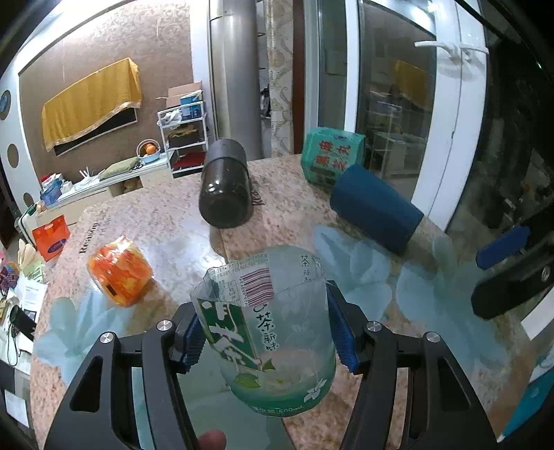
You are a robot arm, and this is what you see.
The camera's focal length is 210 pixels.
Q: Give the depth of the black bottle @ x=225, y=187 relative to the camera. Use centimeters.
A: Looks like 25.2 centimeters.
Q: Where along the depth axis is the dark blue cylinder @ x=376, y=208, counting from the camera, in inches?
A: Maybe 9.2 inches.
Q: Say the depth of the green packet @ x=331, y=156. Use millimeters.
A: Its depth is about 310 millimeters.
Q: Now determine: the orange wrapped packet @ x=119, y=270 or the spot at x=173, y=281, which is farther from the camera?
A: The farther one is the spot at x=173, y=281.
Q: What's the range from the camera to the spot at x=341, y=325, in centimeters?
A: 7.9 centimeters.
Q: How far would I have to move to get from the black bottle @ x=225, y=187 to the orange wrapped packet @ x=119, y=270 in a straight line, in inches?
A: I get 6.1 inches.
